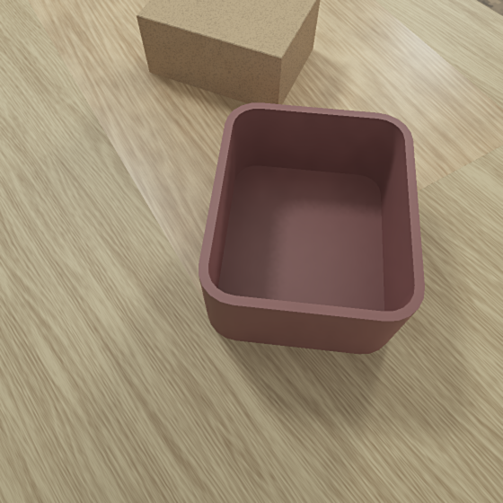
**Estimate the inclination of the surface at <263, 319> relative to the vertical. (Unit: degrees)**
0

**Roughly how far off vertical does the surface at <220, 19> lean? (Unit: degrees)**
90

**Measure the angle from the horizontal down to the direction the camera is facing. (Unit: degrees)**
62

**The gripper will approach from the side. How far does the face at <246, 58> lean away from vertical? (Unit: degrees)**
0

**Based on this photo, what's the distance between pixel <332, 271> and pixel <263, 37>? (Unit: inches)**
9.5

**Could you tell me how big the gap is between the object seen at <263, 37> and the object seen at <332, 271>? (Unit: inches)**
2.7

